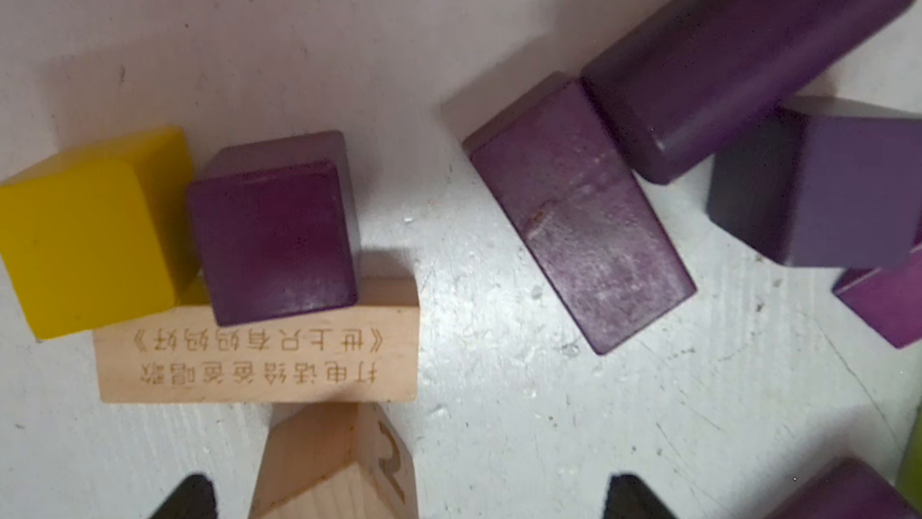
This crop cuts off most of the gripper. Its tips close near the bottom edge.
Input: Work out how the tool tip must move in its own frame to touch the purple cube at (548, 162). Measure in centimeters. Count right and up and forward as positive.
Output: [3.0, 3.3, 5.4]
Input: How far are you from the yellow cube at (86, 218)? Measure from the fingertips. Measure in centimeters.
Output: 7.5
